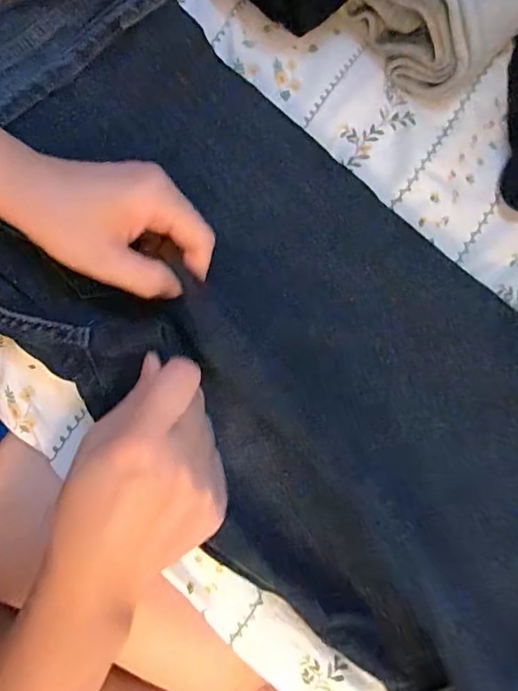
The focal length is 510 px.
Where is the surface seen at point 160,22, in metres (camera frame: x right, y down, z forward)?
(-0.066, -0.220, 0.305)

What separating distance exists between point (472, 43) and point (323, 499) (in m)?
0.313

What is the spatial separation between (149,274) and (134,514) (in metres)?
0.121

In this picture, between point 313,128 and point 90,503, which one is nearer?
point 90,503

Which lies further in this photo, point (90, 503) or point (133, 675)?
point (133, 675)

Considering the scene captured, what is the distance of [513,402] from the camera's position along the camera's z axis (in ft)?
1.132

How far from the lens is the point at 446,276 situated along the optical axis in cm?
35.3

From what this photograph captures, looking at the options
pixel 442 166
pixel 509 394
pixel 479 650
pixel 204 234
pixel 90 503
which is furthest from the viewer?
pixel 442 166

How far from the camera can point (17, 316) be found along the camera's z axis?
261mm

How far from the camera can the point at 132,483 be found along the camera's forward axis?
0.243 metres

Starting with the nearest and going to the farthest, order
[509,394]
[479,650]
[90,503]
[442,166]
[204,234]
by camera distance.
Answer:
[90,503] < [204,234] < [479,650] < [509,394] < [442,166]

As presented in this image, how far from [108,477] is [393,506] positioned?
0.173 m

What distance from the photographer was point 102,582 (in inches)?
9.89

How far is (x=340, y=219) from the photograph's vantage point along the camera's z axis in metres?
0.346

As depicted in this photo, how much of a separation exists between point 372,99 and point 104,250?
0.830ft

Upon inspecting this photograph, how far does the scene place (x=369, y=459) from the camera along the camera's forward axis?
1.096 feet

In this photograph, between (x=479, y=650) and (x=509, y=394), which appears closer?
(x=479, y=650)

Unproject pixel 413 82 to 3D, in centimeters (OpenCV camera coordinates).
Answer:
(11.6, -20.7, 38.5)

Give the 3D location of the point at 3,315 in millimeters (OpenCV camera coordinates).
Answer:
(-142, -18, 261)

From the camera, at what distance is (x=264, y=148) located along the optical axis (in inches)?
13.30

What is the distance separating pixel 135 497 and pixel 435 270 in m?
0.239

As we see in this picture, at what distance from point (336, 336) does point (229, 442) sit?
0.096 m

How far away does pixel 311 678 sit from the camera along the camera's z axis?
0.332 metres
